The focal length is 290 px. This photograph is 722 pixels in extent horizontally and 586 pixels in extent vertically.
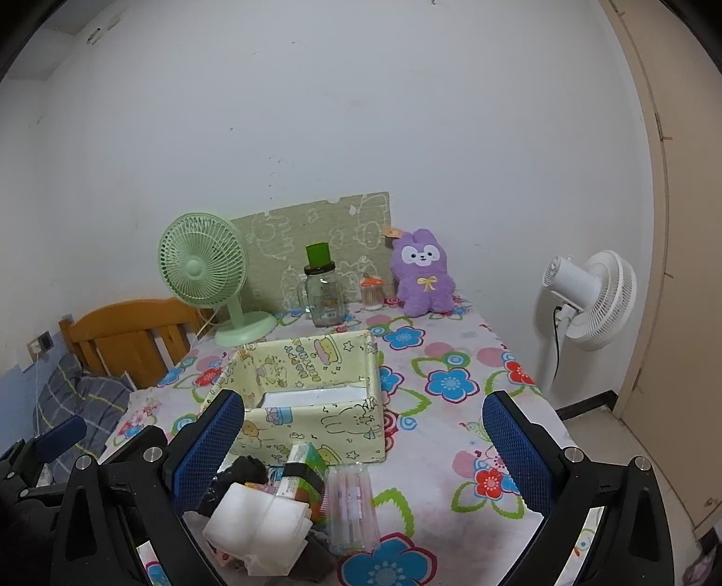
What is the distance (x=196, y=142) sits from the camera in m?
0.633

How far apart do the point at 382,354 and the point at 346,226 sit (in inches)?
14.44

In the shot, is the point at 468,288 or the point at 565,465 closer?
the point at 565,465

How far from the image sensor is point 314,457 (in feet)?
0.839

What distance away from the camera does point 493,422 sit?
0.092 metres

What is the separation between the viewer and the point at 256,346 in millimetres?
396

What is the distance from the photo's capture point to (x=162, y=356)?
83.9 centimetres

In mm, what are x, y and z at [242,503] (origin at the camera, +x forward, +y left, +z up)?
(186, 106, -184)

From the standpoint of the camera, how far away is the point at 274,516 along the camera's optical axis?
17.3 cm

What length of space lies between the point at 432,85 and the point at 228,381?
803 mm

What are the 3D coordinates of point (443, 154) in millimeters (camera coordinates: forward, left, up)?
(664, -213, 364)

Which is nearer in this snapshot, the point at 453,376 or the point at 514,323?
the point at 453,376

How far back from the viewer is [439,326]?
57.5 centimetres

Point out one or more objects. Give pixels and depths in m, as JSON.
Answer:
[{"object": "white floor fan", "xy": [591, 299], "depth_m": 0.571}]

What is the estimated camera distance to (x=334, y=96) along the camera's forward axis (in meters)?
0.612

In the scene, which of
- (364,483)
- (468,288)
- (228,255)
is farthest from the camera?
(468,288)

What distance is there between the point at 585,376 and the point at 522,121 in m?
1.012

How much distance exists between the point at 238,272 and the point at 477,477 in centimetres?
55.5
